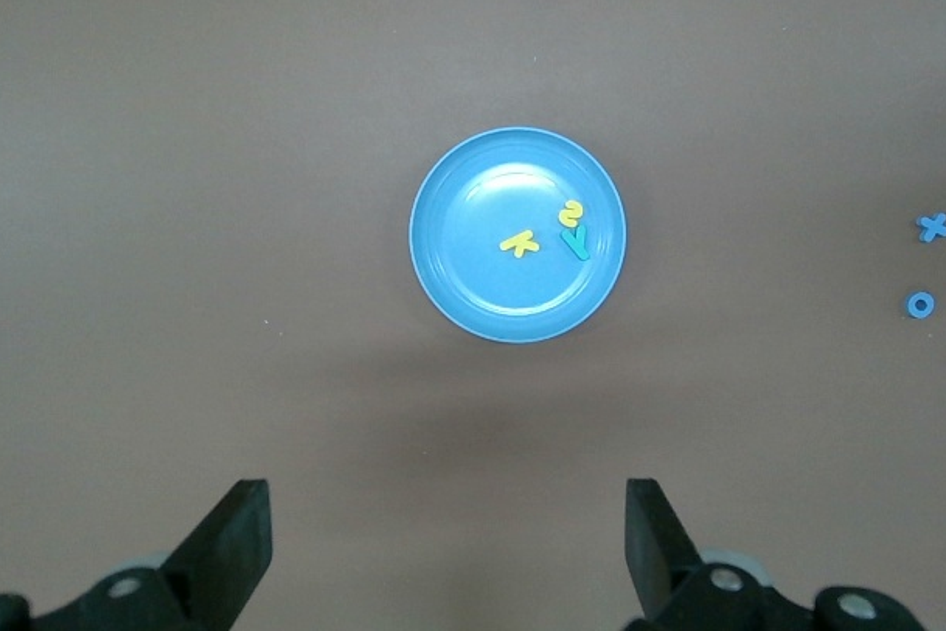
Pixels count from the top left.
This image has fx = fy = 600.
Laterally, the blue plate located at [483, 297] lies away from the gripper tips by 0.006m right.
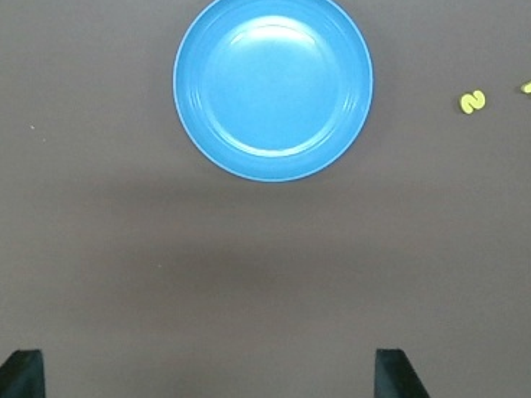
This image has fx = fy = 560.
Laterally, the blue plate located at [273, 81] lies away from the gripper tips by 0.036m right.
